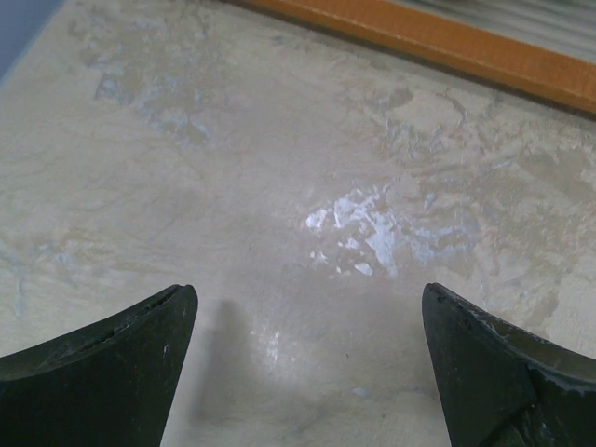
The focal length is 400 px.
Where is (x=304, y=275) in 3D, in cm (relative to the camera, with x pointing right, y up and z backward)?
(0.3, -2.4, -18.3)

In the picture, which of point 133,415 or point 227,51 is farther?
point 227,51

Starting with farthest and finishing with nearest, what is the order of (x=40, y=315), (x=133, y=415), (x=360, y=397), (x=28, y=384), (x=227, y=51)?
(x=227, y=51), (x=40, y=315), (x=360, y=397), (x=133, y=415), (x=28, y=384)

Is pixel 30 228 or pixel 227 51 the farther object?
pixel 227 51

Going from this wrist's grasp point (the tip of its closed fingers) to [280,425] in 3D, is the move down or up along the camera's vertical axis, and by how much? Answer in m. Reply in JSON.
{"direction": "down", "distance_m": 0.057}

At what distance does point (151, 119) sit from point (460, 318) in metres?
0.183

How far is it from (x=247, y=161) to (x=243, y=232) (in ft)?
0.122

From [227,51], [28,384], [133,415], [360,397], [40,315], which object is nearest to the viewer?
[28,384]

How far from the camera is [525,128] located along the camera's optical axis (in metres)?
0.197

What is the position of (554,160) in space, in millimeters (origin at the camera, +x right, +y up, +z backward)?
(128, 31, -190)

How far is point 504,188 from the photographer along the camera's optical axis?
188 millimetres

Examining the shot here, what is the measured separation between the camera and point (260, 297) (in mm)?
181

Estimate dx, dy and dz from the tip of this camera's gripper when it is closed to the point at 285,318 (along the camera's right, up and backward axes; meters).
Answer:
(-0.009, -0.016, -0.029)

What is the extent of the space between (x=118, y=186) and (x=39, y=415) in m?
0.150

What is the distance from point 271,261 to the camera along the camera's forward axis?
0.186 meters

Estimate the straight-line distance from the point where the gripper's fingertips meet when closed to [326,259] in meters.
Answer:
0.039

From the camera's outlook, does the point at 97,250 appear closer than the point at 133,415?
No

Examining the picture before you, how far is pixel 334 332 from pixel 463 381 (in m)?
0.077

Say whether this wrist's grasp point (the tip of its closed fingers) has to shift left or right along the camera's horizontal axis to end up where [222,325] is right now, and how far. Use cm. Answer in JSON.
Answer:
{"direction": "left", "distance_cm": 3.7}

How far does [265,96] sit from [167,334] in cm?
13.8

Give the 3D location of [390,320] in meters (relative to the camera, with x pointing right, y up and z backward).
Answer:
(0.041, -0.043, -0.173)

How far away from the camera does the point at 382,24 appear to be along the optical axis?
0.196m

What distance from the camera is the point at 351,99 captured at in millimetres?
211

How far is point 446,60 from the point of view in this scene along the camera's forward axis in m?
0.192

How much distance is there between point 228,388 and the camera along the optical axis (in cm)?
17.0

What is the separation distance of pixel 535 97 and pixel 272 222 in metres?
0.152

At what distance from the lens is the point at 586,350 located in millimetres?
162
